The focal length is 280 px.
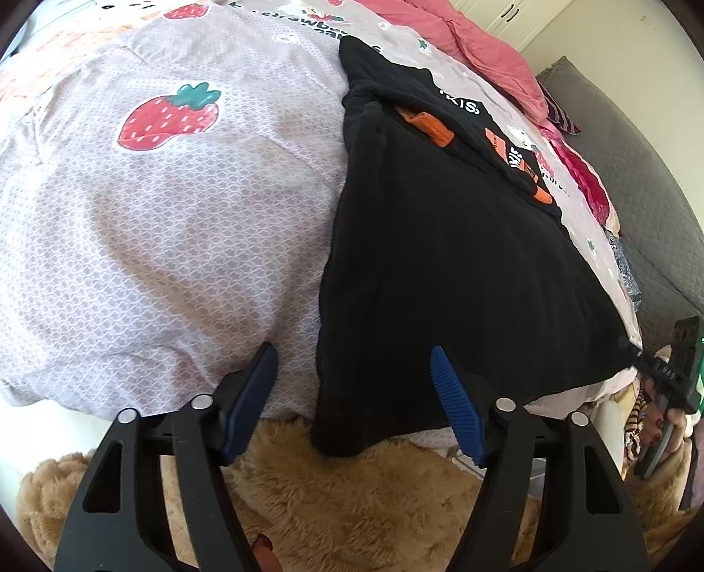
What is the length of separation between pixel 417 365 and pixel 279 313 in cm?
7.0

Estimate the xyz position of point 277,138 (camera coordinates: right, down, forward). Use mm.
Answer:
(-42, -82, 135)

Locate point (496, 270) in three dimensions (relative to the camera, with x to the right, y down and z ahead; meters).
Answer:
(0.104, -0.011, 0.180)

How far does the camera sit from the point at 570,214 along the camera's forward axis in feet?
1.517

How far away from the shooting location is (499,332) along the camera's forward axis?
0.164 meters

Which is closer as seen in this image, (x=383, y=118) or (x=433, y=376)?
(x=433, y=376)

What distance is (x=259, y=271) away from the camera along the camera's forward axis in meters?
0.112

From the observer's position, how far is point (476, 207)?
7.68 inches

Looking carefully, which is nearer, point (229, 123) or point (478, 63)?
point (229, 123)

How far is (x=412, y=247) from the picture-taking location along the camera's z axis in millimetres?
143

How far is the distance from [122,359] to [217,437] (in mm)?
58

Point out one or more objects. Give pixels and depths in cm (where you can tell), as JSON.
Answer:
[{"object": "pink blanket", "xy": [478, 43]}, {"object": "black garment", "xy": [442, 273], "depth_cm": 15.0}]

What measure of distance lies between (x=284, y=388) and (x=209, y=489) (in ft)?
0.212

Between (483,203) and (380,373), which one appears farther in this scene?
(483,203)

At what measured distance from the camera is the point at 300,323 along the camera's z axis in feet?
0.380

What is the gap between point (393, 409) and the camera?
0.389ft

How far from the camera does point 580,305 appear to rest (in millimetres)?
259

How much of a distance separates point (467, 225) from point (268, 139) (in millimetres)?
139
